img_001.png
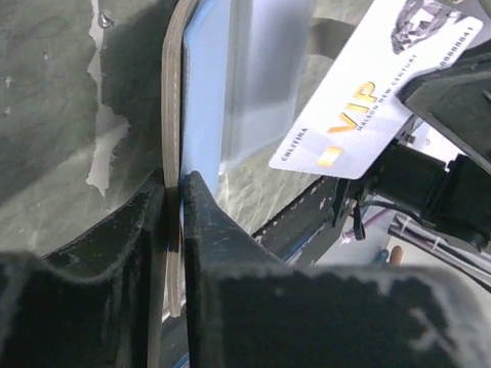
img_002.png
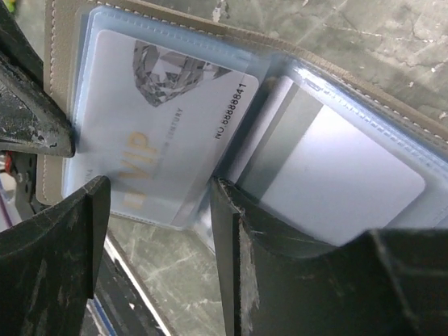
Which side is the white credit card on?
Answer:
Left.
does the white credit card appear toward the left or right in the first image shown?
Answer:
Right.
